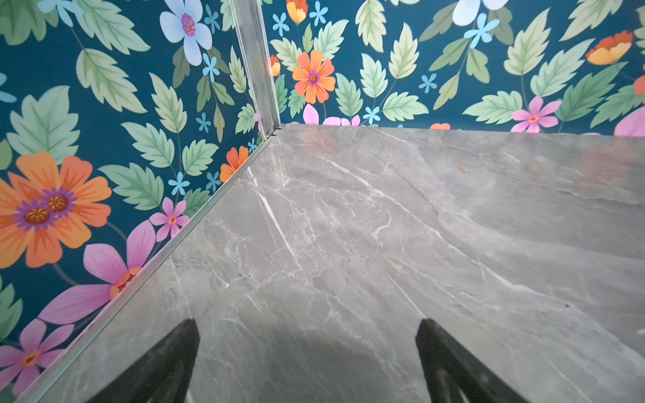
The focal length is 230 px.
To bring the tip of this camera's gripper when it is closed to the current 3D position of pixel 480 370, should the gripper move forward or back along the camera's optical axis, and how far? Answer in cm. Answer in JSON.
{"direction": "back", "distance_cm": 2.9}

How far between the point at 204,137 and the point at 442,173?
0.364 m

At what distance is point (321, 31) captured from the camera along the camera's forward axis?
39.7 centimetres

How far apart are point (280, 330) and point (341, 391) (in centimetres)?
5.7

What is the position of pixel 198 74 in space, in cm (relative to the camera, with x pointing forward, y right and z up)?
(34.9, -17.2, 18.5)

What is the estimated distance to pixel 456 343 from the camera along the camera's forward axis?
0.250 feet

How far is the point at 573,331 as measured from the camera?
15.6 cm

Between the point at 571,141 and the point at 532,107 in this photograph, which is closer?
the point at 571,141

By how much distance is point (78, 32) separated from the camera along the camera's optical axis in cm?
21.9

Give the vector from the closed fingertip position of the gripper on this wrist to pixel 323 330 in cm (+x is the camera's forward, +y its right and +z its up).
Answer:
(8.0, 1.1, -4.0)

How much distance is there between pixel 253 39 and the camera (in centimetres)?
42.4

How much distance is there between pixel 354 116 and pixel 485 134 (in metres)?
0.224

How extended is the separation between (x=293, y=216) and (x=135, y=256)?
0.695 ft

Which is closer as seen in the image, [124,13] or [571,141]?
[124,13]

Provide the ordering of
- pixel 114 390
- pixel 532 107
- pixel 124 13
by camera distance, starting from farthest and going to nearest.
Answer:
pixel 532 107 > pixel 124 13 > pixel 114 390

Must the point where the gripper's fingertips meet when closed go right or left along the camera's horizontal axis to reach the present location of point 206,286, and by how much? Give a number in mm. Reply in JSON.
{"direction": "left", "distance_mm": 96}

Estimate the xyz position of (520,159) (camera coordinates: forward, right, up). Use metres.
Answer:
(0.302, 0.282, 0.054)

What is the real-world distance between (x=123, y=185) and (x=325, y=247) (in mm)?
249

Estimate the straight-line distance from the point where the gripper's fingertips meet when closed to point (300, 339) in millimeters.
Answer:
90

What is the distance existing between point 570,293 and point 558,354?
55mm

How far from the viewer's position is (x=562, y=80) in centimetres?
33.2

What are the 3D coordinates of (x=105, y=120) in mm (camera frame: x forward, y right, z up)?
(248, -223, 85)

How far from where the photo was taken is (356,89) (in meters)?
0.432

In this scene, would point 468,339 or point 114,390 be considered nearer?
point 114,390

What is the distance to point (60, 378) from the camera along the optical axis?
0.169 m

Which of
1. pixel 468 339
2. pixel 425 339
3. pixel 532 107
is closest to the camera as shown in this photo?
pixel 425 339

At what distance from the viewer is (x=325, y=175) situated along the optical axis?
0.324 meters
